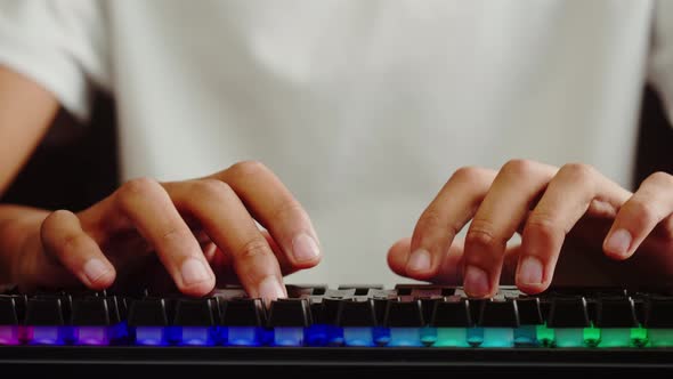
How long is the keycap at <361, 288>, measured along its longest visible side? ~1.8 centimetres
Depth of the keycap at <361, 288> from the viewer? ~51.0 centimetres
